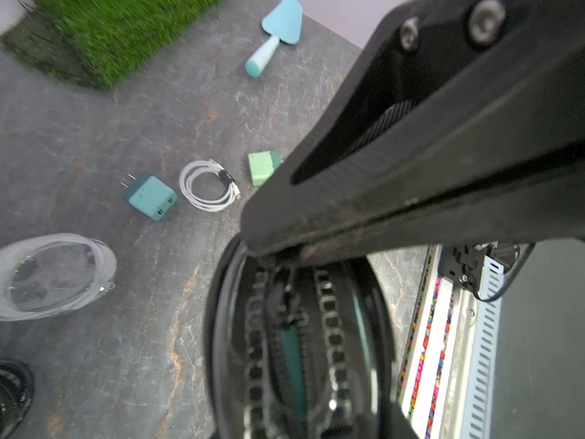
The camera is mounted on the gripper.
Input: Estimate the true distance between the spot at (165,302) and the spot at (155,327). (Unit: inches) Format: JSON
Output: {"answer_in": 1.1}
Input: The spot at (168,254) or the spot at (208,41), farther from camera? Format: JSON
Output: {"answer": "spot at (208,41)"}
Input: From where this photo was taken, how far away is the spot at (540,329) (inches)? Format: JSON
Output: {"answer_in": 15.0}
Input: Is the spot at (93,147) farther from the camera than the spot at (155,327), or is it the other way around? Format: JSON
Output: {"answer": "spot at (93,147)"}
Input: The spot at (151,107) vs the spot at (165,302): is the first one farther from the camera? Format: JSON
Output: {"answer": true}
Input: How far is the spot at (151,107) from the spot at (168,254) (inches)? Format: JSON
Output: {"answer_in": 8.4}
